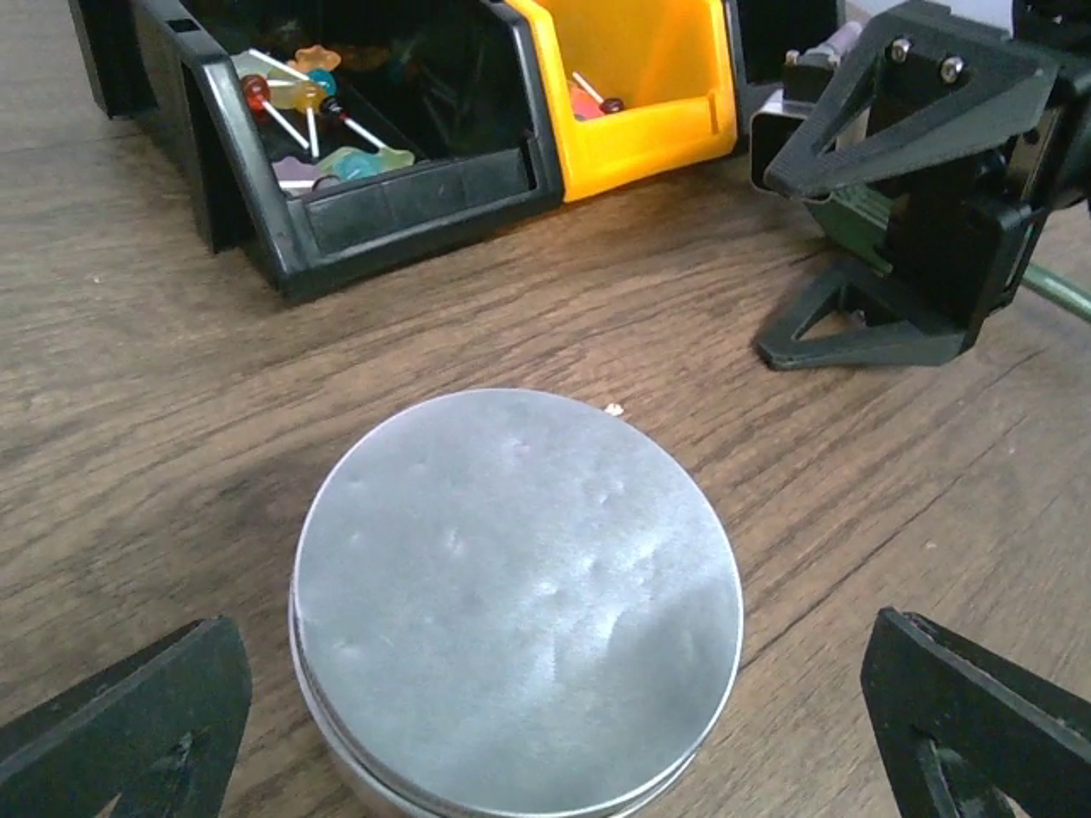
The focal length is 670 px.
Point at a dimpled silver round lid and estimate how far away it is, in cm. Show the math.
Pixel: (517, 595)
Edges: (292, 602), (740, 602)
Size in pixels = 740 − 292 = 448 px
Actual size ≈ 7.9 cm
Depth = focal length × actual size / size in pixels = 670 × 7.9 / 448 = 11.8 cm
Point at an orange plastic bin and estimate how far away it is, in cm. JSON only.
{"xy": [657, 55], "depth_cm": 33.6}
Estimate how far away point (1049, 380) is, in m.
0.33
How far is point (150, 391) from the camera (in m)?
0.20
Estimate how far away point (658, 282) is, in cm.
29.7
